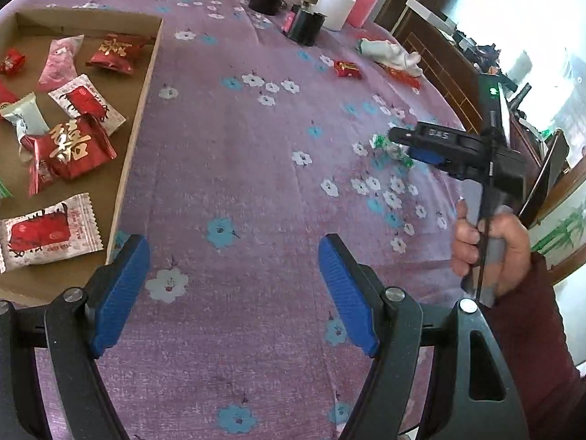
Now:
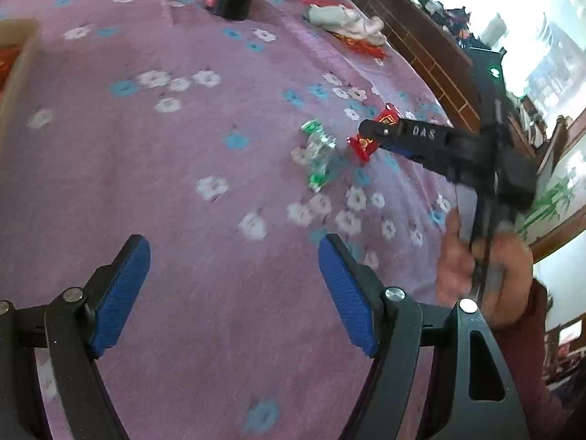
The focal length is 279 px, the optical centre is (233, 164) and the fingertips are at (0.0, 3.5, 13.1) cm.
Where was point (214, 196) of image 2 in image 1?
[304, 164]
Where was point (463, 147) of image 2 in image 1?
[469, 146]
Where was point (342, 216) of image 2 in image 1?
[387, 194]
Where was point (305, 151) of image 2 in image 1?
[362, 146]
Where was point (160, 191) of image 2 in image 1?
[266, 156]
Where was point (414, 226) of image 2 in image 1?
[440, 214]
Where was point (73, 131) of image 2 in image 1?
[196, 106]
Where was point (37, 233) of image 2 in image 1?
[175, 174]
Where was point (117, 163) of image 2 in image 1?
[233, 133]
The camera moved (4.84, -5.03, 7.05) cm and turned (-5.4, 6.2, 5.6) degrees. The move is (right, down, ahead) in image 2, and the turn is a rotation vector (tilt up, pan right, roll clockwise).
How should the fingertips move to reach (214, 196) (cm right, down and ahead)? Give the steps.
Same point in image 1: (304, 164)
Lens distortion: small
Corrected for the turn = (304, 164) rotated by (5.4, -6.2, -5.6) degrees = (271, 133)
Parallax in y = 133 − 196 = -63 px
Pixels from centre = 133 − 164 = -31 px
Depth = (focal length × move down − pixels from centre × move ahead) ÷ parallax = (279 × (-5.03) − (-31) × 7.05) ÷ (-63) = (-1403.37 − (-218.55)) ÷ (-63) = -1184.82 ÷ (-63) = 18.8 cm
Right of the camera = (x − centre x) × depth ÷ focal length = (214 − 233) × 18.8 ÷ 279 = -1.3 cm
Down from the camera = (y − centre y) × depth ÷ focal length = (196 − 164) × 18.8 ÷ 279 = 2.2 cm
Offset = (right, down, depth) − fingertips = (-1.3, 2.2, 18.8) − (0.0, 3.5, 13.1) = (-1.3, -1.3, 5.7) cm
Between the fingers? no
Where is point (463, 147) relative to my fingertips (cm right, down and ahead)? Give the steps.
Same point in image 1: (469, 146)
Lens distortion: too large to triangulate
Depth ≈ 13.4 cm
Right of the camera ≈ 14.8 cm
Down from the camera ≈ -1.1 cm
Offset = (right, down, depth) − fingertips = (14.8, -1.1, 13.4) − (0.0, 3.5, 13.1) = (14.8, -4.6, 0.3) cm
Between the fingers? no
